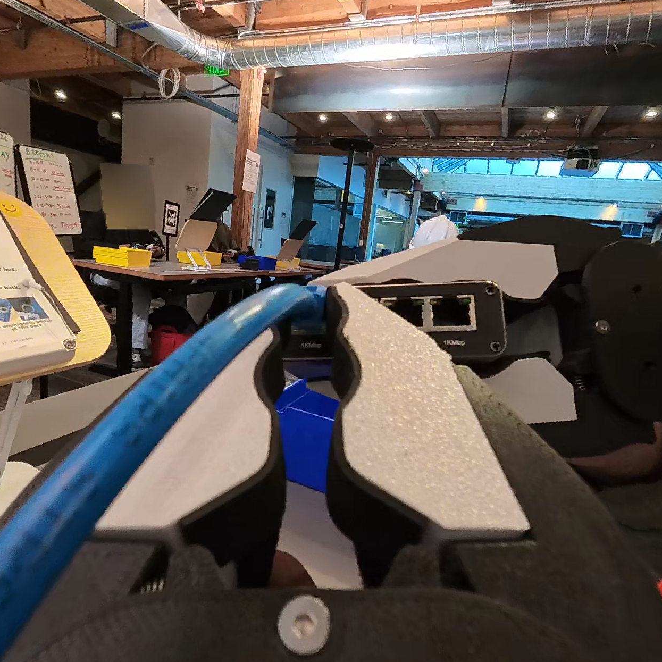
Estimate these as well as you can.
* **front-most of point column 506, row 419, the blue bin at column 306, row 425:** Point column 506, row 419.
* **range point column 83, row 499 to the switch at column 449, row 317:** 12.8 cm.
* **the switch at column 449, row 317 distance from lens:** 15.8 cm.
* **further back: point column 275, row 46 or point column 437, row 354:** Point column 275, row 46.
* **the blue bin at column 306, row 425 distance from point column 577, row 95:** 441.3 cm.
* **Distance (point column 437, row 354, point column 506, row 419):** 2.2 cm.
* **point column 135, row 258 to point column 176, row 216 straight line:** 160.0 cm.
